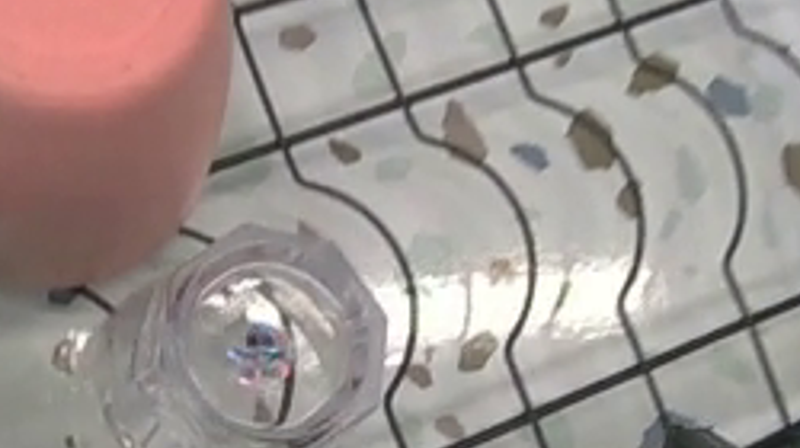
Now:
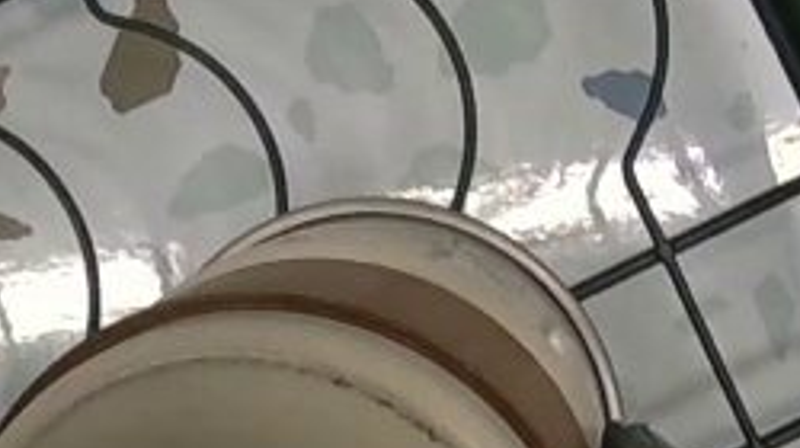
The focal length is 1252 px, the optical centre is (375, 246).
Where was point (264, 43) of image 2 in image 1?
out of view
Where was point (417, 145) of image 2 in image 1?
out of view
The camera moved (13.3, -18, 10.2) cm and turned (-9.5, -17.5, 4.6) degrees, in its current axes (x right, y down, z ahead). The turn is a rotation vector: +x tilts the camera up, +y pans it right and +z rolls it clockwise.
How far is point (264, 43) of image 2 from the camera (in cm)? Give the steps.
Match in image 1: out of view, so can't triangulate
Estimated depth ≈ 23.7 cm
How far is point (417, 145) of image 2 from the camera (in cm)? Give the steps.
Match in image 1: out of view, so can't triangulate
Estimated depth ≈ 23.4 cm
